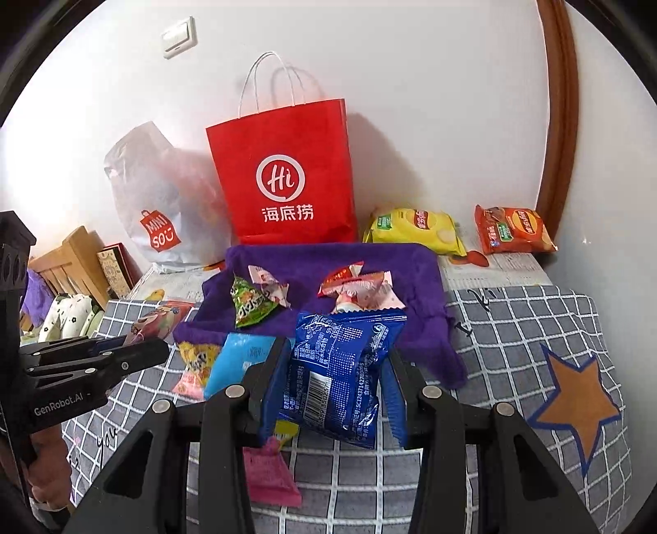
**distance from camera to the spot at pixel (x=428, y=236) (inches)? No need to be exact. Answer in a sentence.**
Relative to the camera, the spot at pixel (x=428, y=236) sits at a depth of 17 inches.

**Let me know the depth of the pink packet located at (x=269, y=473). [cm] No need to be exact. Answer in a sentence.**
From where the picture was taken, the pink packet located at (x=269, y=473) is about 16 centimeters away.

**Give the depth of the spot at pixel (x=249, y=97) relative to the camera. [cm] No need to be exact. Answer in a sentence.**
The depth of the spot at pixel (x=249, y=97) is 38 centimeters.

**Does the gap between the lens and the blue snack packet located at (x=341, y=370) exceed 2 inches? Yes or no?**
yes

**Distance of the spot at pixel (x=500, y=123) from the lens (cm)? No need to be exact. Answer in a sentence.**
The z-distance from the camera to the spot at pixel (x=500, y=123) is 36 centimeters.

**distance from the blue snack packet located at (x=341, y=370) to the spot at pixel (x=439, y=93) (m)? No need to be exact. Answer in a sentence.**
The distance of the blue snack packet located at (x=341, y=370) from the spot at pixel (x=439, y=93) is about 0.50 meters.

